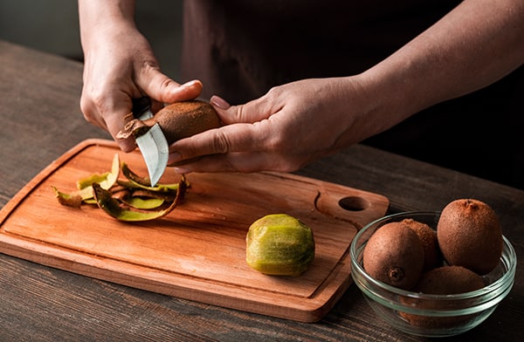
- Give me the depth of the knife. (in inches)
- 44.4 inches
- Find the depth of the glass bowl. (in inches)
- 38.0 inches
- Are the camera and point (193, 224) separated by more than 20 inches?
- Yes
- Work out how far the knife @ (151, 141) is from the glass bowl @ (430, 305). (in inches)
- 12.6 inches
- Can you tell how far point (391, 266) is from the camera? (in inches)
- 38.3 inches
- Quick one: depth of point (267, 136)? (in inches)
- 43.7 inches
